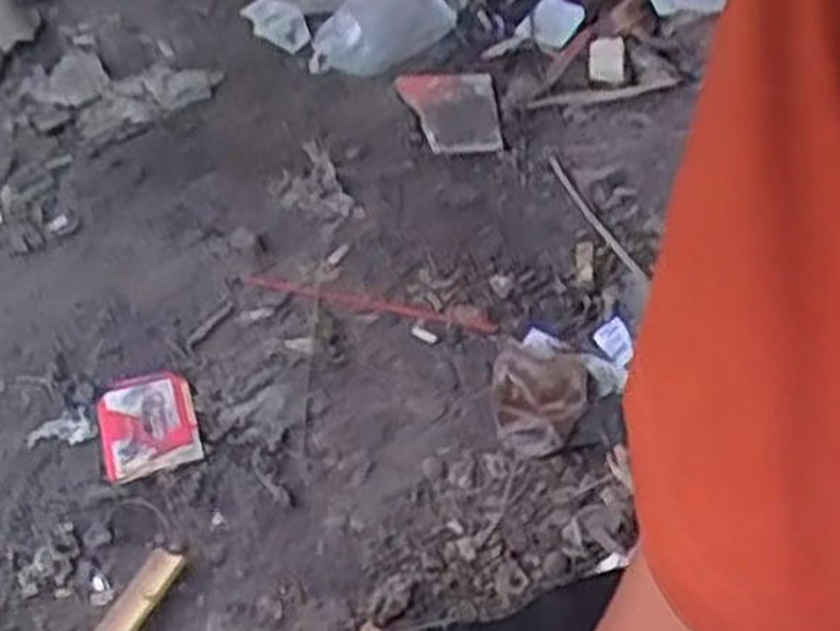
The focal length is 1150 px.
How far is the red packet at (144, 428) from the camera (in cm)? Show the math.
Edges: (100, 438), (197, 416)
Actual size ≈ 8.2 cm
Size in pixels = √((197 - 100)² + (438 - 416)²) = 99 px
Depth = focal length · actual size / size in pixels = 1150 · 8.2 / 99 = 95.3 cm
